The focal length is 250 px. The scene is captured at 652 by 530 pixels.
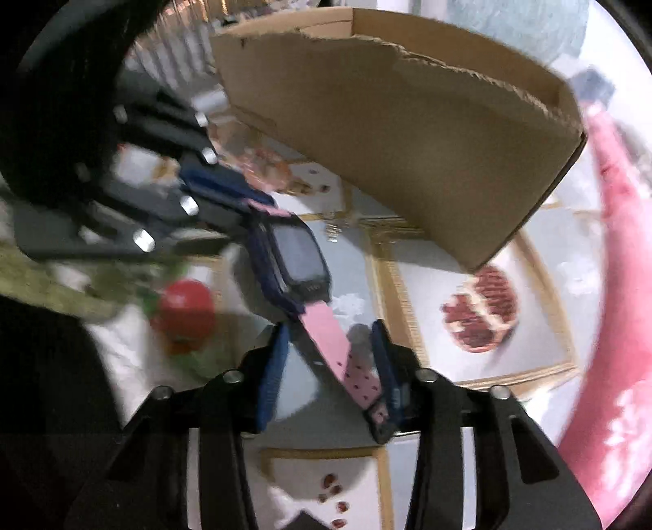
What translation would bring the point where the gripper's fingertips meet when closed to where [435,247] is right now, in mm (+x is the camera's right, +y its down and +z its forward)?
(63, -50, 20)

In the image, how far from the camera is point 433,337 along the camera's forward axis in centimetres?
12.4

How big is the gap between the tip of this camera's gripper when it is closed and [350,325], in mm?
11

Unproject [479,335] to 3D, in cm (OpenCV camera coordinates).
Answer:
(8.2, 3.8, 12.2)

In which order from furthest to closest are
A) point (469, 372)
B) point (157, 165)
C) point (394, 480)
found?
point (157, 165), point (469, 372), point (394, 480)

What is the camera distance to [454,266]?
143mm

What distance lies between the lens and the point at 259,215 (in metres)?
0.12

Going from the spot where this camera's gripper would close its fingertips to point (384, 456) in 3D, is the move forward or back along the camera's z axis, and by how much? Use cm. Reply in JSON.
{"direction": "back", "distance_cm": 3.2}

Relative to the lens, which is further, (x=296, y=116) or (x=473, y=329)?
(x=296, y=116)

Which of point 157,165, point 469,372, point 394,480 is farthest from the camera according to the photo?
point 157,165

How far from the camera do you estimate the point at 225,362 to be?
0.12m

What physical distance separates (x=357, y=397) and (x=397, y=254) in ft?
0.28

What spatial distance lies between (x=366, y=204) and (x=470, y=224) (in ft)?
0.24

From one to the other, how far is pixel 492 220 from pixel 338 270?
0.291ft

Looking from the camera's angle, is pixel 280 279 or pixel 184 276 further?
pixel 184 276

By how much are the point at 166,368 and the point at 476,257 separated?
19.5cm

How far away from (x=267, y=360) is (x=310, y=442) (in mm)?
56

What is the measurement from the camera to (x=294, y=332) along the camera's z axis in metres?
0.13

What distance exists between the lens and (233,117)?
0.23 m

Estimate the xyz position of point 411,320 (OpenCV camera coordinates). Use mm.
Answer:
(42, 27, 129)

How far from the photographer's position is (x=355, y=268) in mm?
145

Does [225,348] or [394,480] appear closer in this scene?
[394,480]

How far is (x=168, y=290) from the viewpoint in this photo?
13.9cm

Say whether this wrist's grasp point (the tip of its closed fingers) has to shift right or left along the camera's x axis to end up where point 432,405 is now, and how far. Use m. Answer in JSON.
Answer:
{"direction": "right", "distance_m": 0.028}

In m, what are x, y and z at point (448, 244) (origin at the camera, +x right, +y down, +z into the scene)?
(0.071, -0.015, 0.143)

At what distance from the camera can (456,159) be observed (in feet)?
0.32

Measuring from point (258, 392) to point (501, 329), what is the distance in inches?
5.20
